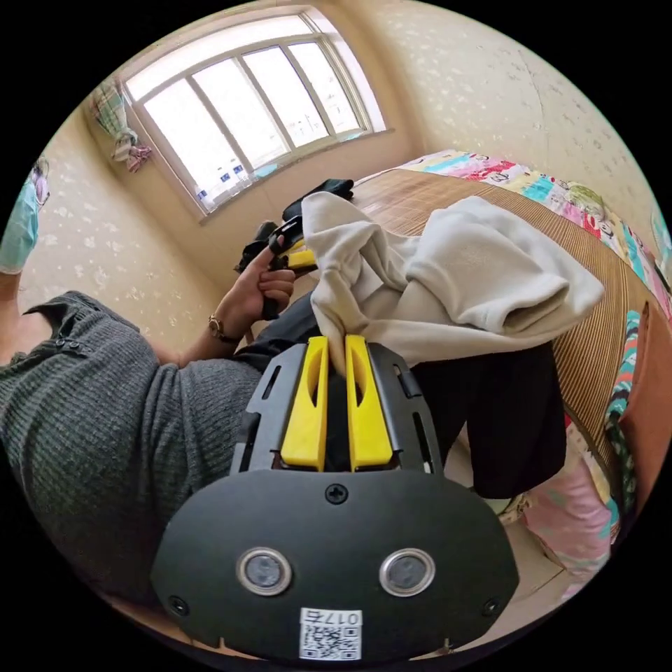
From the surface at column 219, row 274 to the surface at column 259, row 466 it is 2019 millimetres.
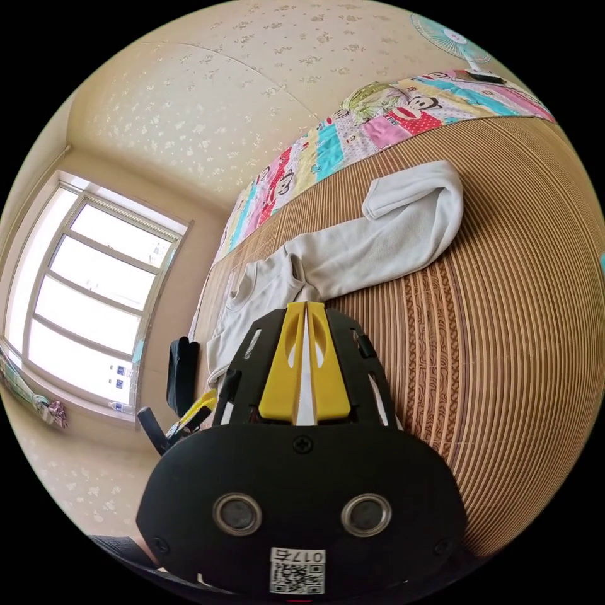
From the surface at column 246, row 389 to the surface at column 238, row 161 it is 1773 millimetres.
